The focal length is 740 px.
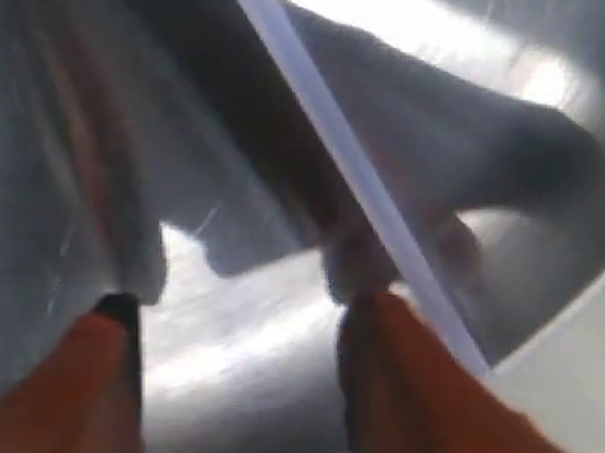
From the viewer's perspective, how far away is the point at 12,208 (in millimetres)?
126

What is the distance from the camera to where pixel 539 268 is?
0.14 m

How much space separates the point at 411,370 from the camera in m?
0.09

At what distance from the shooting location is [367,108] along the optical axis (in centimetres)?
12.2

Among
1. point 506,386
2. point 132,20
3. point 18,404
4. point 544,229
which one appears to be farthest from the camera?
point 506,386

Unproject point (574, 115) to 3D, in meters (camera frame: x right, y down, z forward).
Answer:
(0.044, -0.018, 0.123)

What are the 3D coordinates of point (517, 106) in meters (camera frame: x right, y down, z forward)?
(0.035, -0.020, 0.121)

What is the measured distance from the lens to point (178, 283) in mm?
138

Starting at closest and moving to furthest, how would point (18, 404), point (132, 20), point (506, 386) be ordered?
1. point (18, 404)
2. point (132, 20)
3. point (506, 386)

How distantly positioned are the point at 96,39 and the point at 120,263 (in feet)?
0.14

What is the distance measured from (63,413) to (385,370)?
0.131 ft

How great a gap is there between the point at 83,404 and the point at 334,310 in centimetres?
6.7

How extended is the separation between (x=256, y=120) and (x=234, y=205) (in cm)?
1.7

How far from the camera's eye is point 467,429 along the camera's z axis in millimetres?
82

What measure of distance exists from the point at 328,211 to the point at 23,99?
0.182 feet

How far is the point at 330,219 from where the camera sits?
5.24 inches

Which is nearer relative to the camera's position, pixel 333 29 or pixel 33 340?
pixel 333 29

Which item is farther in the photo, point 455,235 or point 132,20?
point 455,235

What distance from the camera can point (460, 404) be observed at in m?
0.09

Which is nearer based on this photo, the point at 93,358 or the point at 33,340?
the point at 93,358

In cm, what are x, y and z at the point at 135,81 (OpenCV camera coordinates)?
(-2.7, -2.4, 11.8)

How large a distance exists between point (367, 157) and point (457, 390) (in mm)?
48

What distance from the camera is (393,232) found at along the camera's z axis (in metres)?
0.13
